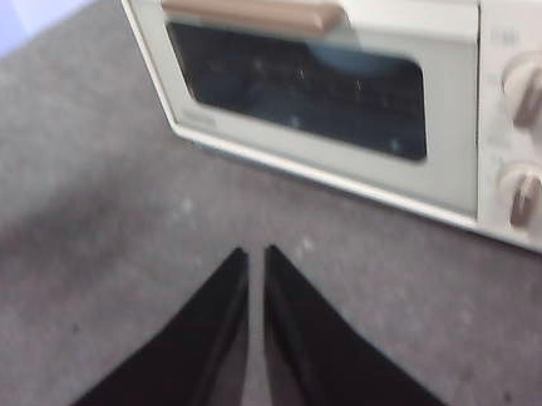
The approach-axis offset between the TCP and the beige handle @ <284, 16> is 238 mm.
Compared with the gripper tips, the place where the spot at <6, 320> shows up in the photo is lower.
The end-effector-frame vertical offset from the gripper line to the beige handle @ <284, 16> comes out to 12 mm up.
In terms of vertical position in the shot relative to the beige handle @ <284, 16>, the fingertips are further down.
